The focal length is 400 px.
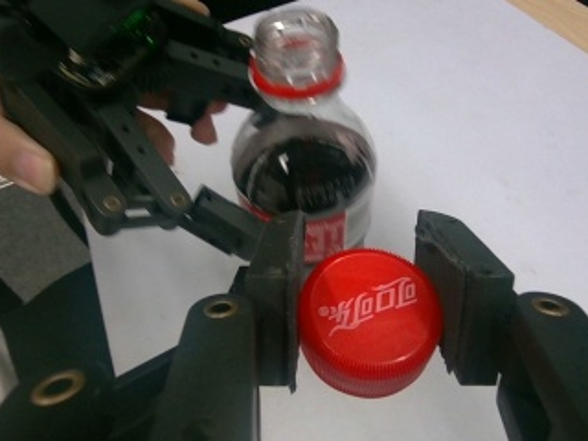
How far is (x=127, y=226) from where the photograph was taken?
14.9 cm

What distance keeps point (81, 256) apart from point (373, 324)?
1.172m

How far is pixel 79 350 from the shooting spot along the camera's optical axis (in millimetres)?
371

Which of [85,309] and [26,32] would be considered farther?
[85,309]

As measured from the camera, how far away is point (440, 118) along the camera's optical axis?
0.353 meters

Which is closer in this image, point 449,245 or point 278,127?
point 449,245

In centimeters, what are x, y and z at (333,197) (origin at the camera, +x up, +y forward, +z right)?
(0.9, 15.3, 1.5)

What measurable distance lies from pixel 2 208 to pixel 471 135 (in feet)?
4.428

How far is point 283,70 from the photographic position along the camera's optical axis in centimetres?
13.0

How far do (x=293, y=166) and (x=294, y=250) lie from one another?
70 mm

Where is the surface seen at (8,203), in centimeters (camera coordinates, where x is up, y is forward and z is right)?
(5.2, 124.4, -84.2)

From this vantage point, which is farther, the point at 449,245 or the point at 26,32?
the point at 26,32

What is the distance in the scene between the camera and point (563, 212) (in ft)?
0.929

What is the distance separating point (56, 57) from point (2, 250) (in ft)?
4.048

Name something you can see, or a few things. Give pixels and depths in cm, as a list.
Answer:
- bottle (304, 157): 14.7 cm
- red screw cap (368, 322): 8.0 cm

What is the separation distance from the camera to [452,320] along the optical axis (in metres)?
0.078

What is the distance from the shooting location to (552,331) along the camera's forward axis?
0.195 feet

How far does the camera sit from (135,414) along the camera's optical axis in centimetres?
6.4
